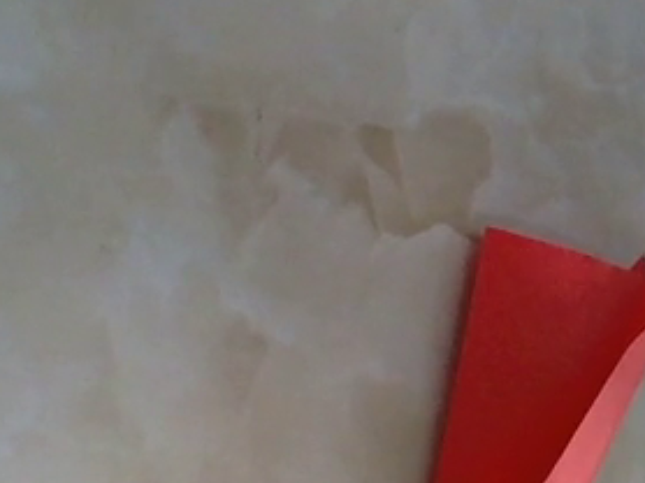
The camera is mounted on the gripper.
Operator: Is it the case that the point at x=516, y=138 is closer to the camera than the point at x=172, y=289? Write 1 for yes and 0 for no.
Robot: 0
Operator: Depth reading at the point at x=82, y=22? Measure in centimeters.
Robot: 13.8 cm.
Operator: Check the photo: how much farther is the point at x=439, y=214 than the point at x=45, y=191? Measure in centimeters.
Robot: 5.8 cm.
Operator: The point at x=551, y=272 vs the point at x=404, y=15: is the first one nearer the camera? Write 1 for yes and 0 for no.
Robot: 0
